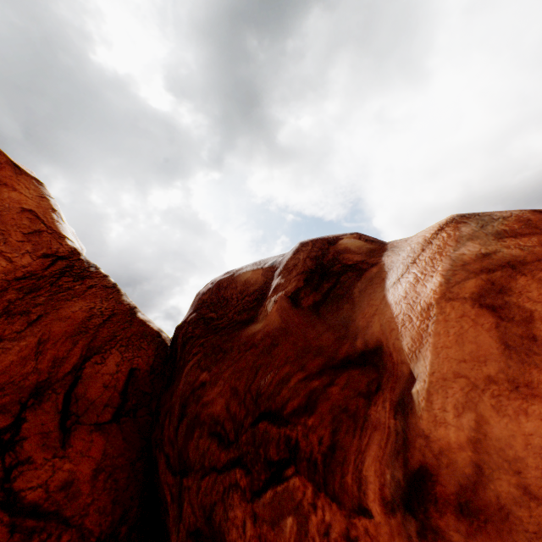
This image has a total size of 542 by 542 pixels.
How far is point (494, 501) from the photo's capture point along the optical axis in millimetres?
2746

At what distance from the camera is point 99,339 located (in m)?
10.4

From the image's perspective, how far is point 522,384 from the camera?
2.96m

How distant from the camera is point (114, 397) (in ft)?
33.3

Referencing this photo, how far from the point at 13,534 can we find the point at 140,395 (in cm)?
468

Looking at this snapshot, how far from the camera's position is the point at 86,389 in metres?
9.43

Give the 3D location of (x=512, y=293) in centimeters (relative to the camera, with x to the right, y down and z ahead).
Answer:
(312, 29, 350)

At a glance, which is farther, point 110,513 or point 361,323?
point 110,513

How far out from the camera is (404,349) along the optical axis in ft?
14.5

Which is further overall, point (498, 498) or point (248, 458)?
point (248, 458)

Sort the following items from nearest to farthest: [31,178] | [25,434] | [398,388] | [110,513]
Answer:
[398,388] → [25,434] → [110,513] → [31,178]

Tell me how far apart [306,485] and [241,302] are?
747 centimetres

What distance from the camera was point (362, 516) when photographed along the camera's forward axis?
361cm

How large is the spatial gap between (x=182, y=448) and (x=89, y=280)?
777 cm

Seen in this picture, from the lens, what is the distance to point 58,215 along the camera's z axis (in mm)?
11586

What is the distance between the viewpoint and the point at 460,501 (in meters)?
2.95

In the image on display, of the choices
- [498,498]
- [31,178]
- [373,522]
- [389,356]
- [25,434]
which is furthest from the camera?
[31,178]

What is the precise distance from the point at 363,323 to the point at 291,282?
114 inches

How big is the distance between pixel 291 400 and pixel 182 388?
5.40m

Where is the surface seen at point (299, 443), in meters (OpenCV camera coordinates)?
(0.51, 3.09, 4.86)

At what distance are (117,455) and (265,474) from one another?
23.1ft

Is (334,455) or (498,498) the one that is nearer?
(498,498)

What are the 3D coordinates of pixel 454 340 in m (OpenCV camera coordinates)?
(2.47, 0.93, 3.65)
